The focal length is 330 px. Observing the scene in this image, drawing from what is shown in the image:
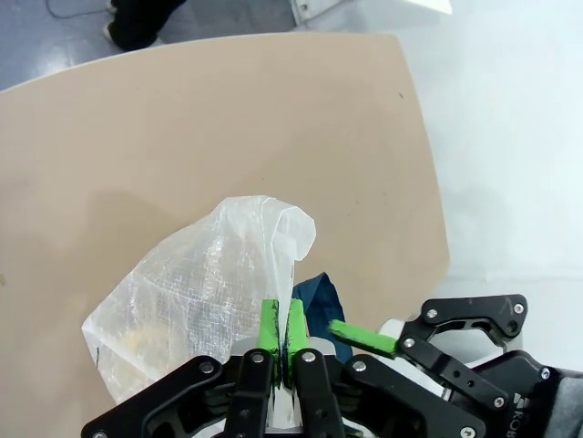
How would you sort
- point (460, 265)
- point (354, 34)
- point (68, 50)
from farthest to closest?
1. point (460, 265)
2. point (68, 50)
3. point (354, 34)

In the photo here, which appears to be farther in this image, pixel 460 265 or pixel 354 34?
pixel 460 265

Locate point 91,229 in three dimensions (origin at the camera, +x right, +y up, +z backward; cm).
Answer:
(-21.1, -0.6, -30.7)

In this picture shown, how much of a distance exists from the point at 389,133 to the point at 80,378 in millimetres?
629

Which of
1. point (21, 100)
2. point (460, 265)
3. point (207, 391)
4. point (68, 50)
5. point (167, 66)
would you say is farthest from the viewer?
point (460, 265)

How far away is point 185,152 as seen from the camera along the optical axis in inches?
14.63

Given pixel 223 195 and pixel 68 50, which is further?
pixel 68 50

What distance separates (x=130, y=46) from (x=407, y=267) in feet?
3.883

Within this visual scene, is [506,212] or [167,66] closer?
[167,66]

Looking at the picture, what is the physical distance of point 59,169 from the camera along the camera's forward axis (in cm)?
28.4

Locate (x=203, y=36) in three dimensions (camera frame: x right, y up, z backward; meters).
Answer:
(-0.396, 0.843, -1.300)

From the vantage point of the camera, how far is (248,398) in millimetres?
82

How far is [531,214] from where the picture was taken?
98.0 cm

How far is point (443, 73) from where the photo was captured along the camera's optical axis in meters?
1.041

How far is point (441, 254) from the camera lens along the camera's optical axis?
2.385 feet

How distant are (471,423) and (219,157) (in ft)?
1.257

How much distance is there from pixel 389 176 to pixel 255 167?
11.37 inches

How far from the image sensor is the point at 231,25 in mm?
1385

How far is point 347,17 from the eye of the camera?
3.966 ft

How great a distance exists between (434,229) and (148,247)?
23.69 inches

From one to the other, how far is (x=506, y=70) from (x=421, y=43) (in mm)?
339

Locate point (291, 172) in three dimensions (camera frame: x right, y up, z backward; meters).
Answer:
(0.001, 0.073, -0.463)

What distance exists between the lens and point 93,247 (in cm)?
30.8
